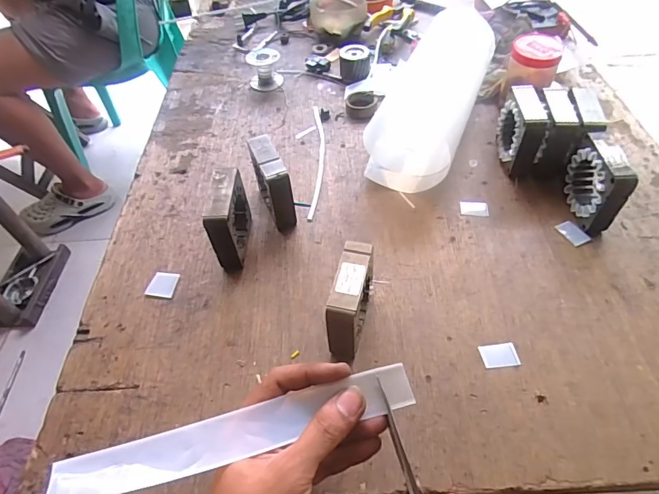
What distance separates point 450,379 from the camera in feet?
1.165

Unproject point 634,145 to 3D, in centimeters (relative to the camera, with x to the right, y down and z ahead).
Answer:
(37.3, -12.4, 52.5)

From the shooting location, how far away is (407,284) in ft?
1.361

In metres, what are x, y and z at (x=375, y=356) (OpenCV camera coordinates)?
(0.040, 0.095, 0.373)

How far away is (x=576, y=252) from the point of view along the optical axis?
0.428 m

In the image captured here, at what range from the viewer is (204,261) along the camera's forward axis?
0.447 meters

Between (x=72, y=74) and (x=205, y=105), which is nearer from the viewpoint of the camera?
(x=205, y=105)

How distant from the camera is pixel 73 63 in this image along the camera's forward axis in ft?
3.804

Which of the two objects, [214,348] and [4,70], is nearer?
[214,348]

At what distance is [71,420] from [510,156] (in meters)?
0.505

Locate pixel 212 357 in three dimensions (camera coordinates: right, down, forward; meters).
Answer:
(-0.104, 0.098, 0.380)

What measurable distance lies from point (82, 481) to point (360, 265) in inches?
8.81

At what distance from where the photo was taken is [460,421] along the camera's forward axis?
0.334m

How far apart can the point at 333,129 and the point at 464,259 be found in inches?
10.11

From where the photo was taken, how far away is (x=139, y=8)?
1.117 meters

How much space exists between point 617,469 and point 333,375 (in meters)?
0.215

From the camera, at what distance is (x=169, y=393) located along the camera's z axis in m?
0.365

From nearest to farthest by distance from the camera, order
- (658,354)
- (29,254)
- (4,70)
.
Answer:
(658,354) < (4,70) < (29,254)

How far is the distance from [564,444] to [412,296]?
16.4cm

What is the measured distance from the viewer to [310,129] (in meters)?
0.575

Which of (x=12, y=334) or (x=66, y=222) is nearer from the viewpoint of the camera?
(x=12, y=334)

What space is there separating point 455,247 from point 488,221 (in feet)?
0.171

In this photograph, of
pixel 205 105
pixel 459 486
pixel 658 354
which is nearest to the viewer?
pixel 459 486
